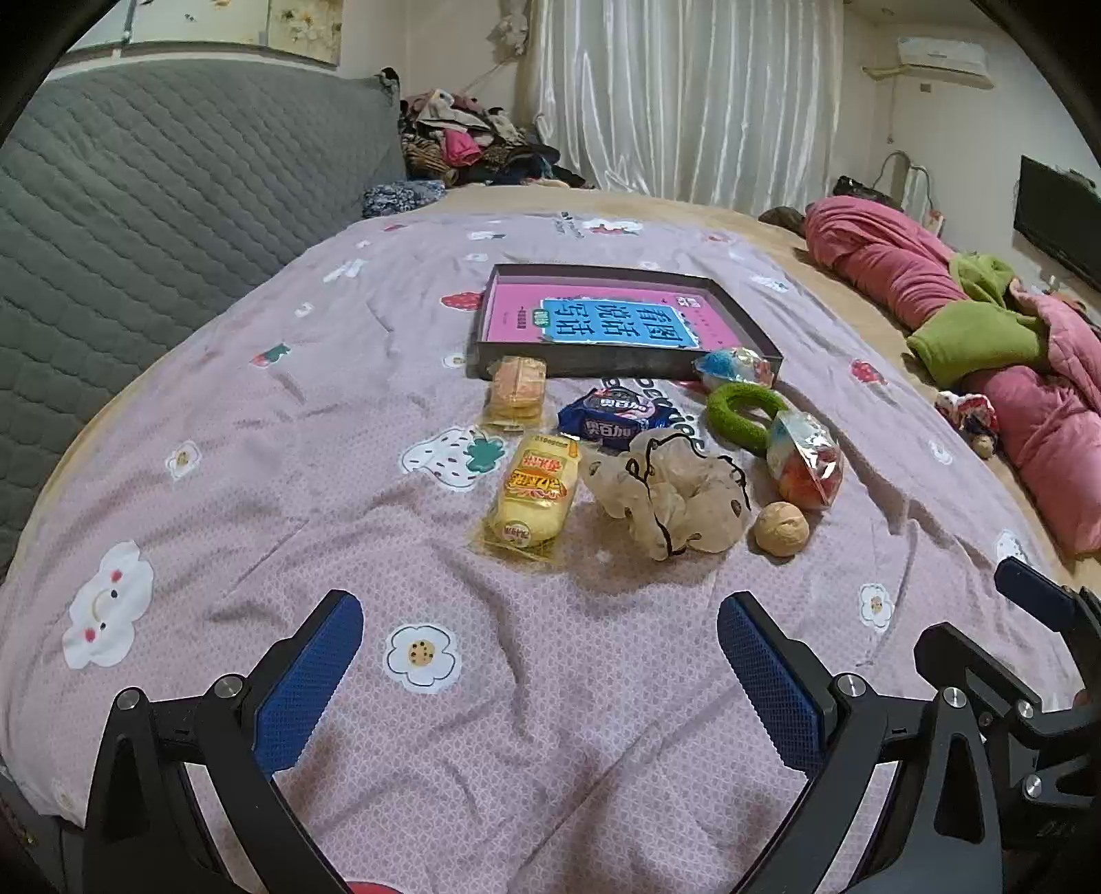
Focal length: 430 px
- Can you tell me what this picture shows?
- A robot gripper faces a bed with a patterned pinkish cover, on which wrapped snacks, a beige mesh puff, a walnut, a green ring and a shallow dark-edged box are laid out.
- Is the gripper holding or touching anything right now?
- No, its jaws are empty.
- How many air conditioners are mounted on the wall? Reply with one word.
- One
- Work out how far the walnut located at x=781, y=527 is from the biscuit packet located at x=517, y=388. I need it in inches.
- 8.1 in.
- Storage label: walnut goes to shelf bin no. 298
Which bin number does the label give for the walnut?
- The label says the walnut goes to bin no. 298.
- How wide does the hand have to open to take the biscuit packet located at x=517, y=388? I need it in inches.
- 1.6 in.
